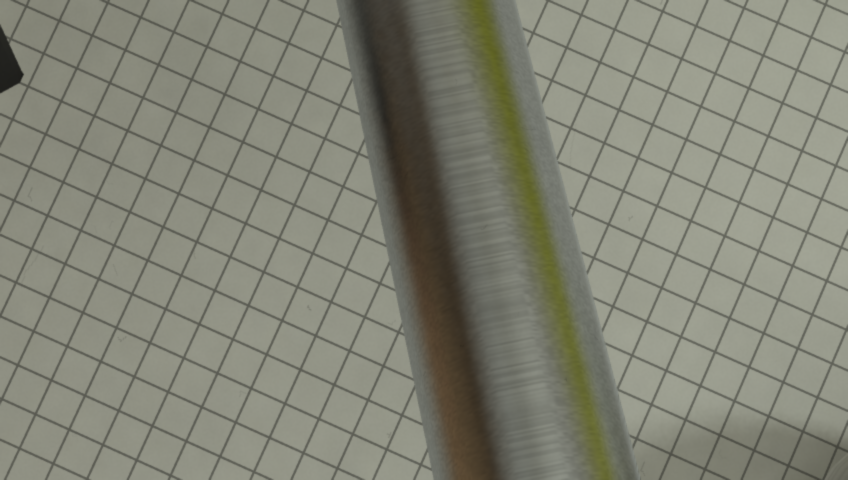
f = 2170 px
- Which sits in front relative to the camera, the spot at pixel (33, 76) or the spot at pixel (416, 107)?
- It's the spot at pixel (416, 107).
- Where along the depth axis is the spot at pixel (89, 266), counting from the camera, in centimetres?
- Looks like 64.5 cm.
- What distance separates the spot at pixel (697, 139) from the camera, in centimetres?
- That's 64.9 cm.
- What's the camera depth reading for the spot at pixel (466, 2), in centimetres?
- The depth is 47.8 cm.
- From this vantage point, how far off is the spot at pixel (407, 182), in centimetres?
- Approximately 45.7 cm.
